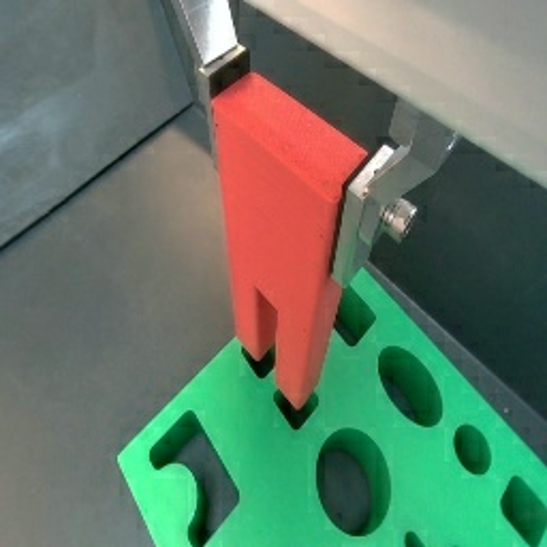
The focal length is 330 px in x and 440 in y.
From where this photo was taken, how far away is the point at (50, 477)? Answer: Around 27.3 centimetres.
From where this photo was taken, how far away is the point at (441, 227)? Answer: Around 30.3 centimetres.
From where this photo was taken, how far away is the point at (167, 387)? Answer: Around 30.7 centimetres.
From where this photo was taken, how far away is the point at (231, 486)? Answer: Around 27.1 centimetres.
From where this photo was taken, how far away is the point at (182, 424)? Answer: Around 25.8 centimetres.
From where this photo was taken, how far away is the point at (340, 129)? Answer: Around 33.6 centimetres.
